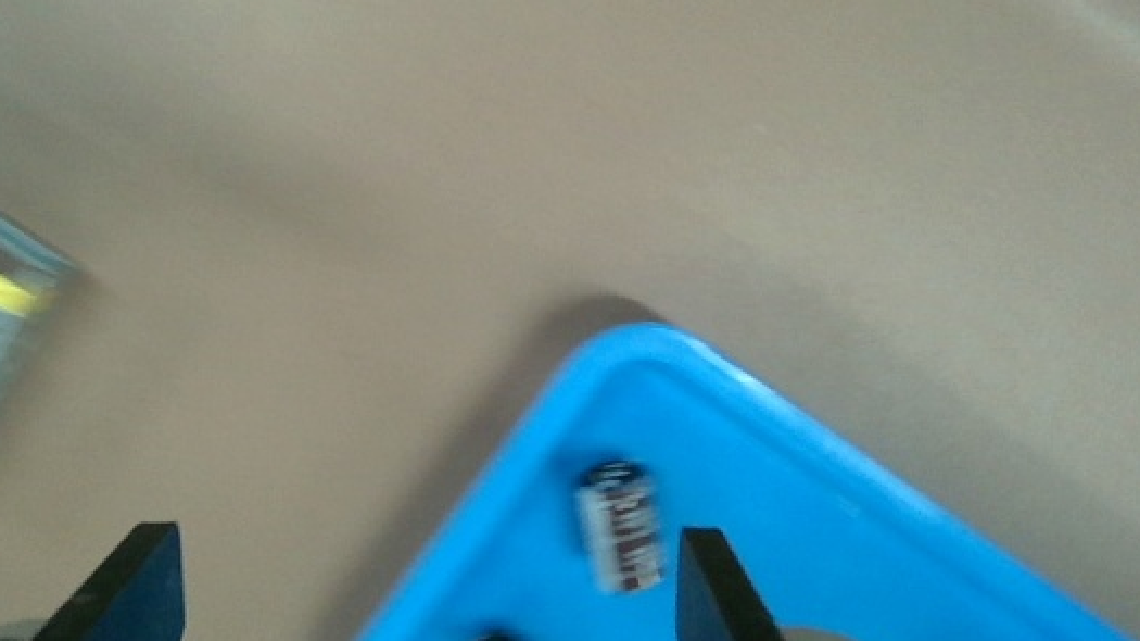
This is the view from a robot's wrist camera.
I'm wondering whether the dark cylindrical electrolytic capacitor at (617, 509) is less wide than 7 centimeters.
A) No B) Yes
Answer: B)
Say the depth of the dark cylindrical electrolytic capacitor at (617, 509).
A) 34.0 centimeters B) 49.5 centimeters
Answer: A)
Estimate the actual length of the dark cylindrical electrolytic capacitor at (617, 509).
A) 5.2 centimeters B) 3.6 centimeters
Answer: A)
